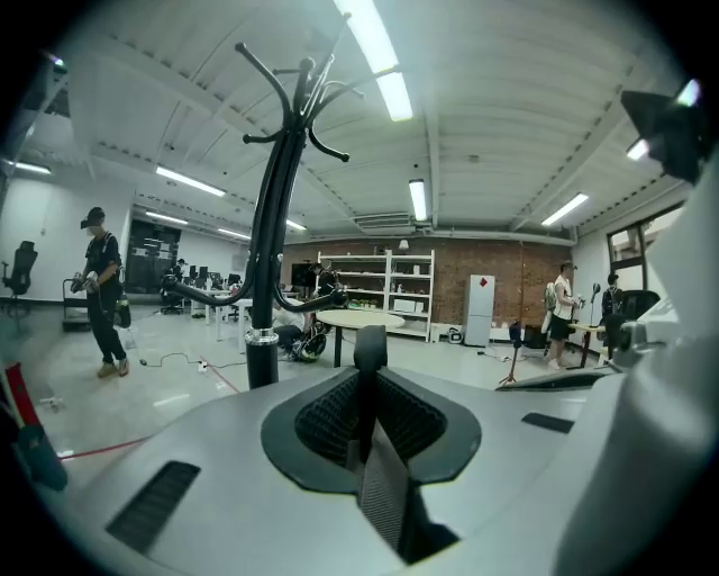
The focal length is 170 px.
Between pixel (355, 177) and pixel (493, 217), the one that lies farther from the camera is pixel (493, 217).
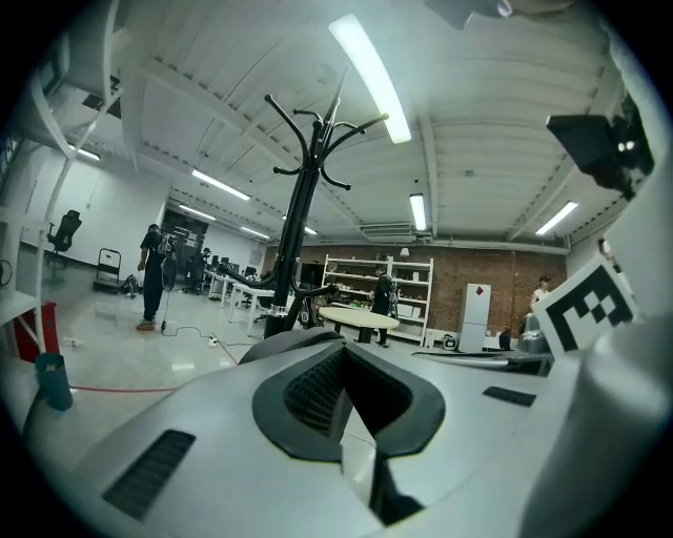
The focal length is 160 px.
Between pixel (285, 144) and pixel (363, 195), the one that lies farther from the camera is pixel (363, 195).
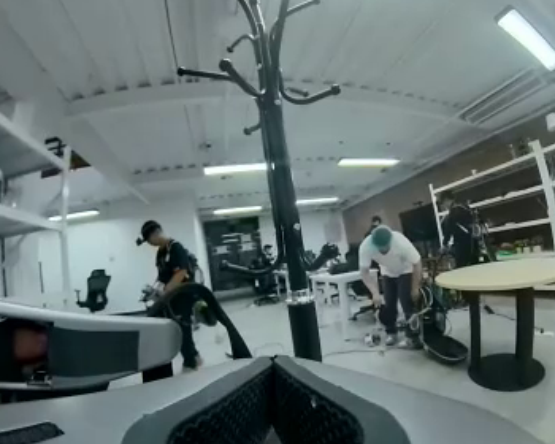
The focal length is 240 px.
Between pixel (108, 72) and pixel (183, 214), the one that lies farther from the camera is pixel (183, 214).
